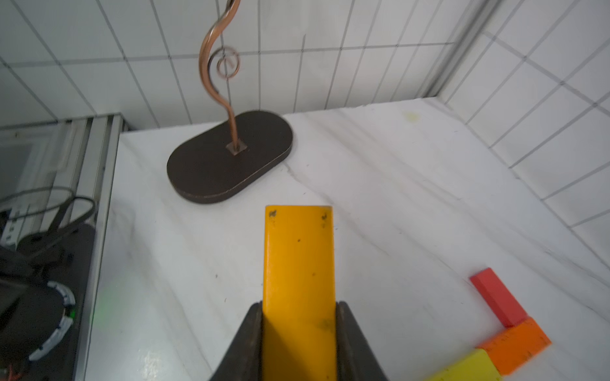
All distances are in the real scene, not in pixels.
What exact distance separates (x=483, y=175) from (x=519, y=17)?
0.285 meters

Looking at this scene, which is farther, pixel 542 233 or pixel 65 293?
pixel 542 233

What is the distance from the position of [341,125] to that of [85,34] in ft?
1.339

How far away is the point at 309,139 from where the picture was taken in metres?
0.415

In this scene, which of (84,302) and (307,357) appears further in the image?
(84,302)

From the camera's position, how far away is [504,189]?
418 mm

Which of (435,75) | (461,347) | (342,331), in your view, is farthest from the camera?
(435,75)

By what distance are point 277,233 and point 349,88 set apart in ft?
1.586

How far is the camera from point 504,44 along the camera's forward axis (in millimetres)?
451

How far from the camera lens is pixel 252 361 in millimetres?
69

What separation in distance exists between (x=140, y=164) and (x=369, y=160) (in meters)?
0.378

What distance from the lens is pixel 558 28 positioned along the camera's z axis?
383 millimetres

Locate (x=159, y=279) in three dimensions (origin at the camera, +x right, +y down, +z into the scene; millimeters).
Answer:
(-169, 97, 251)

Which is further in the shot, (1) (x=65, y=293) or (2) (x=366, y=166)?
(2) (x=366, y=166)

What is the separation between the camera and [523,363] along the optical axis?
0.253 meters

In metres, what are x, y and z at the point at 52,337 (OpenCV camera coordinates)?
(-0.233, 0.127, 0.196)

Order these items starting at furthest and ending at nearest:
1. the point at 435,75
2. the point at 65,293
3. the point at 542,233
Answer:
the point at 435,75, the point at 542,233, the point at 65,293

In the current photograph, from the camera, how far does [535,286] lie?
320 mm

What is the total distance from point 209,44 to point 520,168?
593mm

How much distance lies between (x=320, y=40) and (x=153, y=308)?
0.450 m

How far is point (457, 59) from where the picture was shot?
52.2 cm

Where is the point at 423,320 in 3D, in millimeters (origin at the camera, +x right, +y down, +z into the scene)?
(143, 148, 273)

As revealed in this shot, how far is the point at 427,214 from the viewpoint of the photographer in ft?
1.182
